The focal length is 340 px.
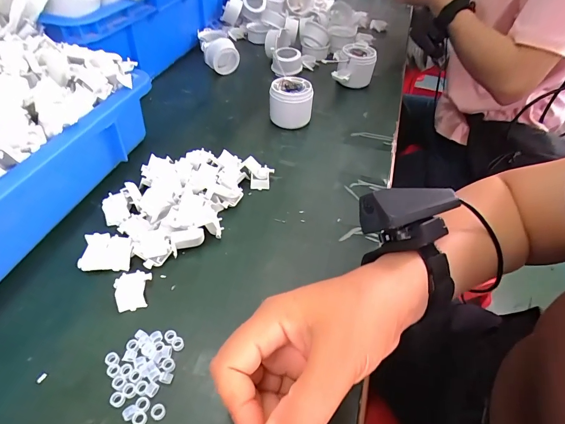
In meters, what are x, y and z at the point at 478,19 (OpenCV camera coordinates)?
(0.342, -0.336, 0.589)

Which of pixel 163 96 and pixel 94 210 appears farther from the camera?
pixel 163 96

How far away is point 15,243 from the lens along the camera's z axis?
0.997ft

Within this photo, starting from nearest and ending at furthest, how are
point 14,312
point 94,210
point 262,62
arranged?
point 14,312
point 94,210
point 262,62

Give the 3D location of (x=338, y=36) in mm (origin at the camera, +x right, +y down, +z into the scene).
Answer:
(104, -326, 628)

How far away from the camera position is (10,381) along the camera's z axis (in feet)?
0.789

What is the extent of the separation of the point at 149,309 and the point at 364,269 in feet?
0.593

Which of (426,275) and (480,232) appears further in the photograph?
(480,232)

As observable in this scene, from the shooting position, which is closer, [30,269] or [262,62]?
[30,269]

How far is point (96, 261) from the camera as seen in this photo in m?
0.304

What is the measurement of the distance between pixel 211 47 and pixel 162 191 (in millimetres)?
303

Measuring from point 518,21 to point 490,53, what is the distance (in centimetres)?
5.5

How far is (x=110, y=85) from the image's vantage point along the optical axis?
1.140 ft

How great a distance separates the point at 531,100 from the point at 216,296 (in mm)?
666

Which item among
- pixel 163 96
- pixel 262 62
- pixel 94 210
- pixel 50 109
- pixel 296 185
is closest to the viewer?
pixel 50 109

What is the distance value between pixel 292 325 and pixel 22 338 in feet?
0.726

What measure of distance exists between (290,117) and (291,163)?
0.254 ft

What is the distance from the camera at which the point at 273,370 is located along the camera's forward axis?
0.218 metres

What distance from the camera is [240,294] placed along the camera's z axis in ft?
0.996

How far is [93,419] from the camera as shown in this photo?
0.739ft

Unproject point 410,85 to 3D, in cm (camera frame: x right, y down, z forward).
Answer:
(63.0, -62.4, 165.9)

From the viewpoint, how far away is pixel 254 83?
1.867 ft

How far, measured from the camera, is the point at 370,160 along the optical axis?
437 mm
